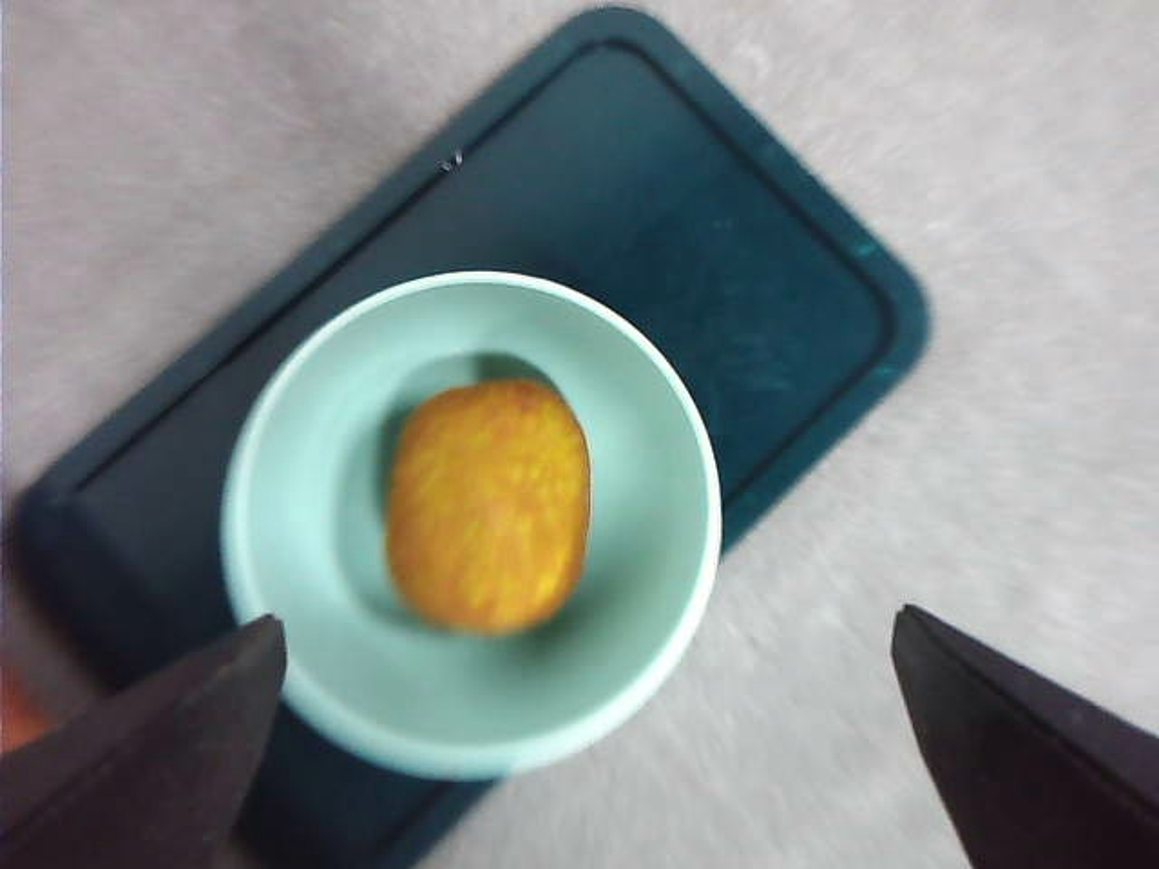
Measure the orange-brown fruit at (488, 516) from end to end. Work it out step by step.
Actual span ≈ 7.0 cm
Endpoints: (488, 381), (488, 634)
Span in the image = 634 − 381 = 253 px
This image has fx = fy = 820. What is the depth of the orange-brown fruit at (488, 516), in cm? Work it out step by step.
Depth = focal length × actual span ÷ span in the image = 820 × 7.0 ÷ 253 = 22.7 cm
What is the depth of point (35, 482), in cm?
25.8
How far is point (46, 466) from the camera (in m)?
0.262
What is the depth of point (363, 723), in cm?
20.0
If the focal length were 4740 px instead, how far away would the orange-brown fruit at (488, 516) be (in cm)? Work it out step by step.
Depth = focal length × actual span ÷ span in the image = 4740 × 7.0 ÷ 253 = 131.1 cm
